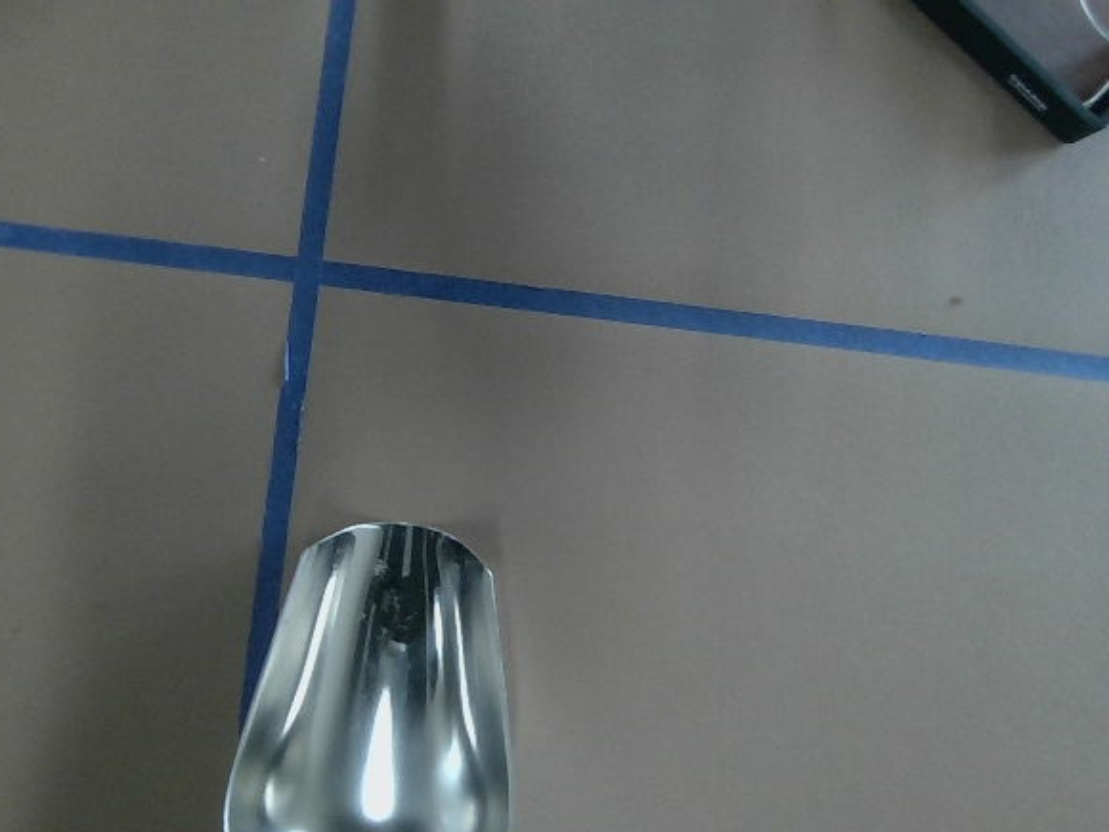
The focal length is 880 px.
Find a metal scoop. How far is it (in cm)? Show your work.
Pixel: (368, 798)
Edge pixels: (247, 721), (507, 721)
Size in pixels = 507 − 247 = 260 px
True size ≈ 9.2 cm
Depth = focal length × true size / size in pixels = 880 × 9.2 / 260 = 31.1 cm
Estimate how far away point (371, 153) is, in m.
0.350
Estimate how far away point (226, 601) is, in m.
0.340
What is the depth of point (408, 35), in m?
0.353
